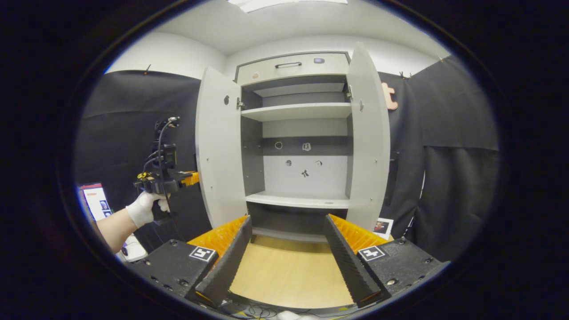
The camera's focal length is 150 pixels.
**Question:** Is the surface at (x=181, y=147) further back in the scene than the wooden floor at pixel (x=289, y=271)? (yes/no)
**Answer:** yes

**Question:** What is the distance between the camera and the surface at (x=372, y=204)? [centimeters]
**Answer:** 27.9

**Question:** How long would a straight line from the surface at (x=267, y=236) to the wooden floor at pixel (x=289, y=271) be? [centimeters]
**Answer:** 25.8

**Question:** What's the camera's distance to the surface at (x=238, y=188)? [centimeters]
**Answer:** 60.4

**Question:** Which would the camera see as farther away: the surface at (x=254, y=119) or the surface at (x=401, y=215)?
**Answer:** surface at (x=401, y=215)

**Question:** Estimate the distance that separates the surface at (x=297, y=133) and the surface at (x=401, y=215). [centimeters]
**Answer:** 124.9

